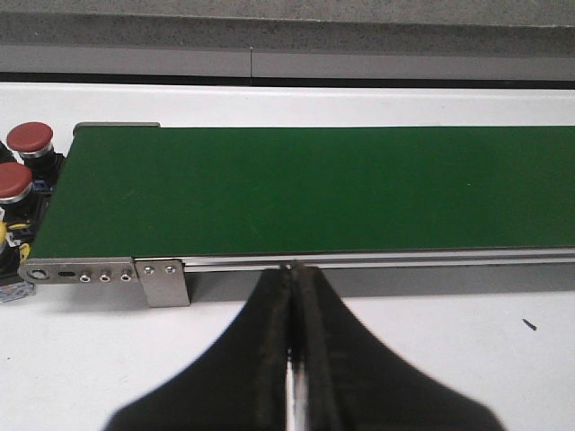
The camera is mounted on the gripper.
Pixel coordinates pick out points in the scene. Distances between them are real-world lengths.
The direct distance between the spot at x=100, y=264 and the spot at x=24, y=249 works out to 9 centimetres.
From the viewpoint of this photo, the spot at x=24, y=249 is 36 centimetres away.
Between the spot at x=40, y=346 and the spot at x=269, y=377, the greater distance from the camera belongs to the spot at x=40, y=346.
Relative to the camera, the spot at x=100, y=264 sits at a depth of 32 centimetres.
